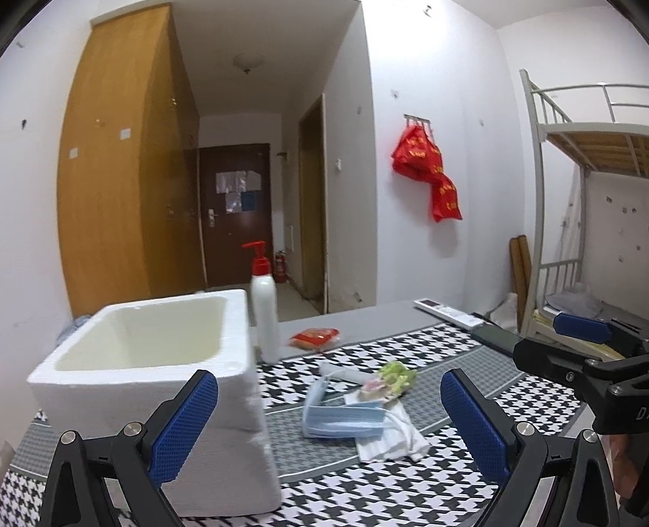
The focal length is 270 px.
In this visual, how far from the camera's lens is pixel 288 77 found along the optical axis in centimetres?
247.5

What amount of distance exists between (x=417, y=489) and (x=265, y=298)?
330 mm

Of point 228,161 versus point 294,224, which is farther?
point 228,161

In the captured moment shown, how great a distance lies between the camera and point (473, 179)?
1682 millimetres

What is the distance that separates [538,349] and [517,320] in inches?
93.73

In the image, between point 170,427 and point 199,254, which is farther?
point 199,254

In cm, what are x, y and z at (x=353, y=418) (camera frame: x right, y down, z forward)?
(3.0, 16.3, 25.2)

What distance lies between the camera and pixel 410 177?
145.5 cm

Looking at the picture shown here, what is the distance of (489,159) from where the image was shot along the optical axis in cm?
171.7

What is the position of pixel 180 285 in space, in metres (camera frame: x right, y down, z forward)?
(-1.200, 0.161, 2.020)

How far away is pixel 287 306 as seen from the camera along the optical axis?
288.7cm

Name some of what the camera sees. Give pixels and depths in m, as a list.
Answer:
- white tissue pack [392,439]: 0.235 m
- white foam box [150,373]: 0.121 m
- blue face mask [341,418]: 0.252 m

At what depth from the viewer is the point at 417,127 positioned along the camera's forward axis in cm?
140.5

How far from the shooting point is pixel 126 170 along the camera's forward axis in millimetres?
1078

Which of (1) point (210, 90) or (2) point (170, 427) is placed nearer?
(2) point (170, 427)

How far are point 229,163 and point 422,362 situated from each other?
151.81 inches

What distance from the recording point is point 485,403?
73 mm

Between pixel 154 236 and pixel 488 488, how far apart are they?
1767 mm
